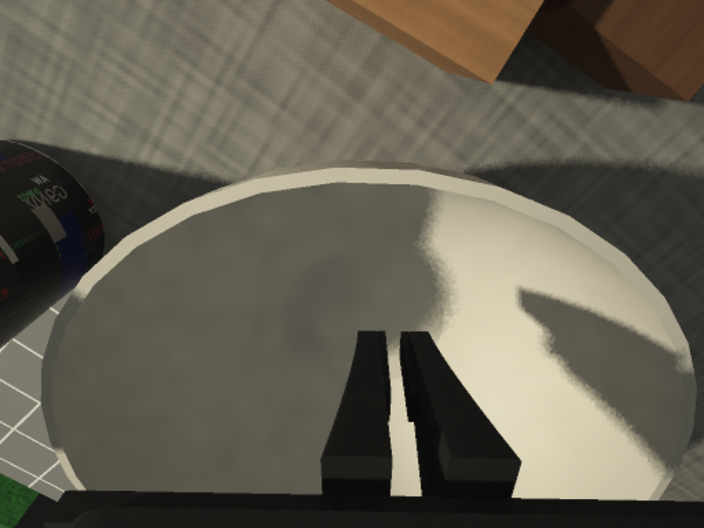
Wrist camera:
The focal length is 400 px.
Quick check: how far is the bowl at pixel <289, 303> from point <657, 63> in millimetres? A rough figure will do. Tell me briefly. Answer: About 152mm, straight-line.
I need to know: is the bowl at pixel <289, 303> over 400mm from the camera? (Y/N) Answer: N
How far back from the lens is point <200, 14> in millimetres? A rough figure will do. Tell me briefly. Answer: 135mm or so.
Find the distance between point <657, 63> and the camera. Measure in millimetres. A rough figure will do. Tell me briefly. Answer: Approximately 101mm.
